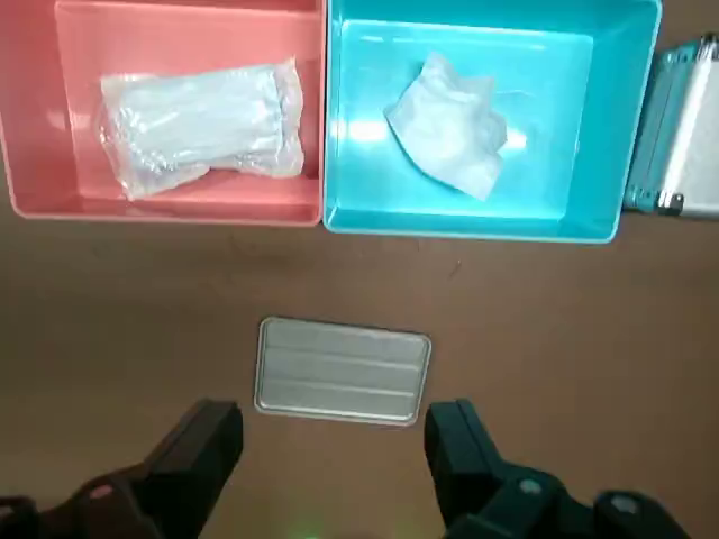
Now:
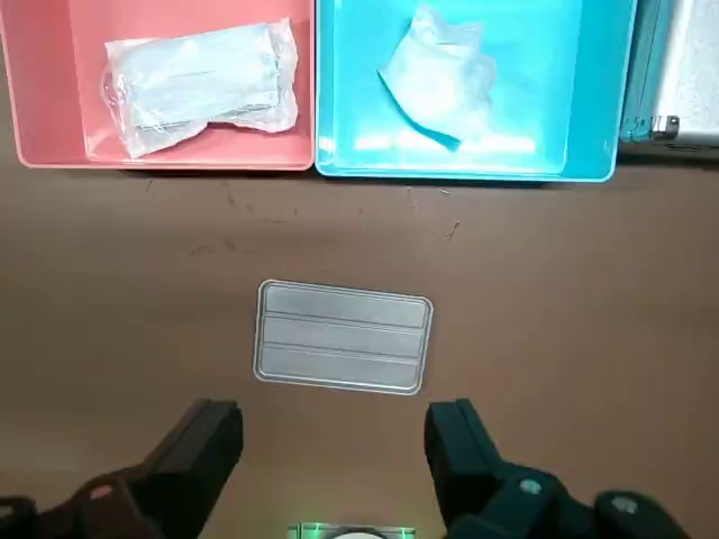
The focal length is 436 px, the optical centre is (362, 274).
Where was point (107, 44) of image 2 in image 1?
[101, 79]
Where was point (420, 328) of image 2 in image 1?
[418, 363]
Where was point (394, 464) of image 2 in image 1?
[389, 487]
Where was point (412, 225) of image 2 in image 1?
[414, 266]
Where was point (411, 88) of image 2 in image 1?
[419, 135]
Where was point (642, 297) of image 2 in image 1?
[630, 336]
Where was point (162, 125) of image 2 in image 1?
[162, 167]
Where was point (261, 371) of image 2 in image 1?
[261, 402]
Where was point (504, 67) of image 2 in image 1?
[512, 115]
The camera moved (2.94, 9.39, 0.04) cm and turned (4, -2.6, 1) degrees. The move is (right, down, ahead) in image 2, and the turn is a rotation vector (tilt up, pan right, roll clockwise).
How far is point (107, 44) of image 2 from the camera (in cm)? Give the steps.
Match in image 1: (101, 79)
Lens distortion: small
Without the rotation = (101, 79) rotated by (-4, 2.6, -1) degrees = (131, 123)
Shift in y = 123 - 44 = 79 px
Pixels from centre = 123 - 274 = -151 px
Depth = (focal length · move down - pixels from centre · move ahead) / shift = (436 · 9.39 - (-151) · 0.04) / 79 = (4094.04 - (-6.04)) / 79 = 4100.08 / 79 = 51.9 cm
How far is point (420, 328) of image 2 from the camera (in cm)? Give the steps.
Match in image 1: (418, 363)
Lens distortion: small
Without the rotation = (418, 363) rotated by (-4, 2.6, -1) degrees = (441, 395)
Shift in y = 395 - 328 = 67 px
Pixels from centre = 395 - 274 = 121 px
Depth = (focal length · move down - pixels from centre · move ahead) / shift = (436 · 9.39 - 121 · 0.04) / 67 = (4094.04 - 4.84) / 67 = 4089.2 / 67 = 61.0 cm
